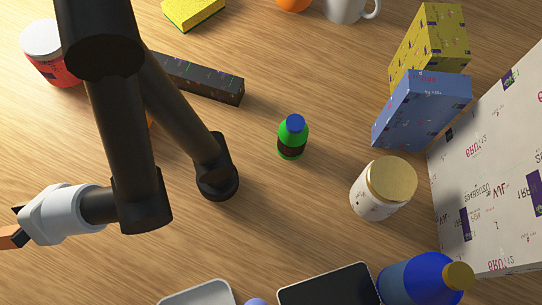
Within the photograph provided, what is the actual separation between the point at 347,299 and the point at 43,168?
0.548m

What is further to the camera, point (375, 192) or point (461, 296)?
point (375, 192)

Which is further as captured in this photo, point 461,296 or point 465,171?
point 465,171

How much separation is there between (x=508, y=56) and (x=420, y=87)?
1.287ft

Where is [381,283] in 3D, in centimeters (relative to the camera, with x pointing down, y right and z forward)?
(19.7, 16.6, 58.7)

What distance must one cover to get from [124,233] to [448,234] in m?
0.479

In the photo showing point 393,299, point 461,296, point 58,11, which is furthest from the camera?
point 393,299

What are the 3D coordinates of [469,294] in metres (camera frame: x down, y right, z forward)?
(0.222, 0.311, 0.613)

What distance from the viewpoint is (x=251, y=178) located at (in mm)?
675

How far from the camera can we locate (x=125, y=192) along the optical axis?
0.376 meters

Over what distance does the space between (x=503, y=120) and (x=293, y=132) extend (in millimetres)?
281

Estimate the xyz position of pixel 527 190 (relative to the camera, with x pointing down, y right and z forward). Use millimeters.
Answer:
(43, 284, 433)

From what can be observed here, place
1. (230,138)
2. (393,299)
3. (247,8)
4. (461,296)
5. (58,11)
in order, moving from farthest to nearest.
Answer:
(247,8), (230,138), (393,299), (461,296), (58,11)

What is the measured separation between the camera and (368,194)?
22.44 inches

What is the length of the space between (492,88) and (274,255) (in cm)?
39.3

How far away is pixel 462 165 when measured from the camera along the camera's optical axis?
57.4cm

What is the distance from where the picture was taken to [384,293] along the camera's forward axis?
578mm

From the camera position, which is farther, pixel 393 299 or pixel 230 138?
pixel 230 138

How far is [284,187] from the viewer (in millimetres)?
671

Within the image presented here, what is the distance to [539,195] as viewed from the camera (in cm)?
41.5

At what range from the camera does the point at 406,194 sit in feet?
1.811

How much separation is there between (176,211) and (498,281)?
52.9cm

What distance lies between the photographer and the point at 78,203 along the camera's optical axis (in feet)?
1.396
